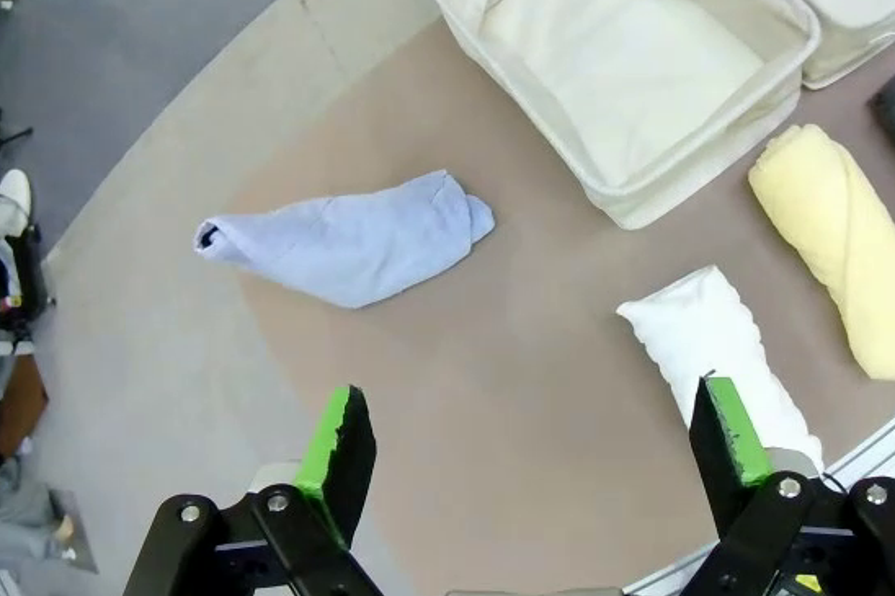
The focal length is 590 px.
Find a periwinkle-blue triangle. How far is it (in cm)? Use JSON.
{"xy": [345, 240], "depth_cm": 49.1}
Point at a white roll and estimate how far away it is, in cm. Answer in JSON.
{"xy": [712, 345], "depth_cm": 44.5}
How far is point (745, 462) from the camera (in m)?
0.103
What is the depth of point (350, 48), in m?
1.639
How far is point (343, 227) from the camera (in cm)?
49.3
